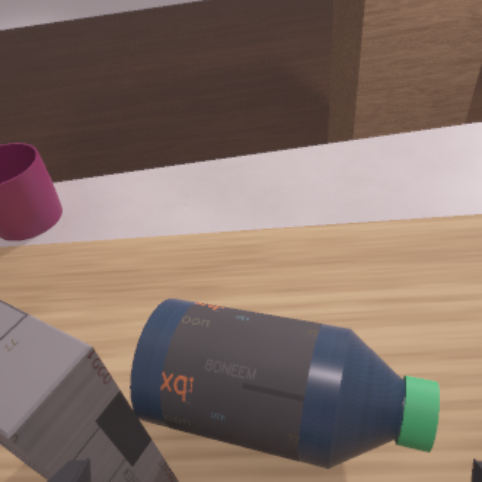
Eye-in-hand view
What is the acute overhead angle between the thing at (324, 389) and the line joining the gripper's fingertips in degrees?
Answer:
17
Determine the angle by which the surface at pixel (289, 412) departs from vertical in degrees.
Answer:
43
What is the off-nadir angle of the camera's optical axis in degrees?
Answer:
48
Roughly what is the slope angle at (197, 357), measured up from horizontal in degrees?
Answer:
21
